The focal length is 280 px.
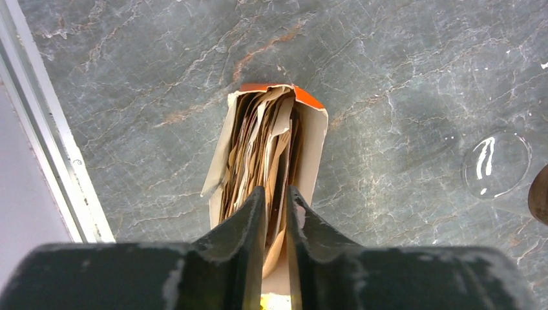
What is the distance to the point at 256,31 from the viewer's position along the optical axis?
267 mm

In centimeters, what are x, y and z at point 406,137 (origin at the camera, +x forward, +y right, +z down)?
(30.5, 14.0, -2.0)

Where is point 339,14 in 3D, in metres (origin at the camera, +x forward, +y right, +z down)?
(0.268, 0.059, -0.136)

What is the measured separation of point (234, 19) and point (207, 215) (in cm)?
20.6

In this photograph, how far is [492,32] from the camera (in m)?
0.282

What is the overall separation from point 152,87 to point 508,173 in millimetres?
408

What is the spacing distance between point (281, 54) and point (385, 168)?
0.168m

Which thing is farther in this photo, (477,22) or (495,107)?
(495,107)

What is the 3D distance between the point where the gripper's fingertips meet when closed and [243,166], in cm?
3.7

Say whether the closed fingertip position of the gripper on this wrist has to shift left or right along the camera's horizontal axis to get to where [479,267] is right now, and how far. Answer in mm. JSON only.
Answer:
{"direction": "right", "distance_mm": 25}

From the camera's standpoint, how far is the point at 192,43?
0.266 meters

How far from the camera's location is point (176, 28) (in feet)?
0.858

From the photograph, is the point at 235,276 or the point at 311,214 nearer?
the point at 235,276

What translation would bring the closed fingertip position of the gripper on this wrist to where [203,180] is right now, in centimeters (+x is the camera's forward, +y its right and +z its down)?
(15.4, -7.9, 0.8)

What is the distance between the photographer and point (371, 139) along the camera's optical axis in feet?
0.996

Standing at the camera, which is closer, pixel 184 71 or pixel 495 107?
pixel 184 71

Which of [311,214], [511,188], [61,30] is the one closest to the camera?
[311,214]

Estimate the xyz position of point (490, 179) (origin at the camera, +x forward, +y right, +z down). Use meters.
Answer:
(0.327, 0.250, 0.028)

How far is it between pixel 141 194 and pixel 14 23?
192 mm

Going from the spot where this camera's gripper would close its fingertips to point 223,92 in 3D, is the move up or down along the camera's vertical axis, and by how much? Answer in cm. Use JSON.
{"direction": "up", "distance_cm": 8.3}

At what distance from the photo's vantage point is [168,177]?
30.0 cm

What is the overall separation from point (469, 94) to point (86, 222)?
45.1 centimetres

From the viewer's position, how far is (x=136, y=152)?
290 mm

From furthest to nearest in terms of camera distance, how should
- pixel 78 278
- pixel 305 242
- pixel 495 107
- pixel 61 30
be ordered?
pixel 495 107, pixel 61 30, pixel 305 242, pixel 78 278

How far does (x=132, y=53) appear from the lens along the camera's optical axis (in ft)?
0.869

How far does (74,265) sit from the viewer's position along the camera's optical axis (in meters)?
0.032

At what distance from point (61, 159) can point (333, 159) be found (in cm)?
29.1
